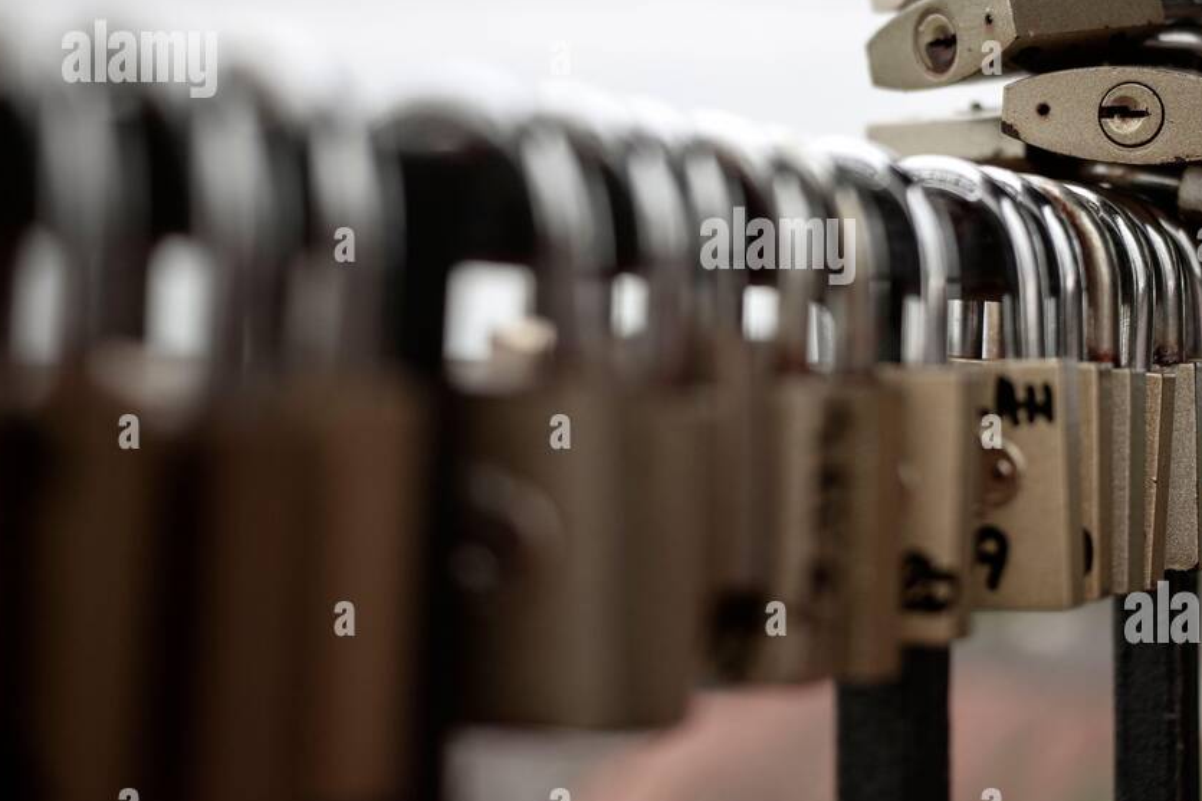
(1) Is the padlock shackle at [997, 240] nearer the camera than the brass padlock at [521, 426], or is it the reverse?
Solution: The brass padlock
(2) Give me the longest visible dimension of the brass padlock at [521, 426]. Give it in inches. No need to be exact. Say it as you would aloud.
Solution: Two inches
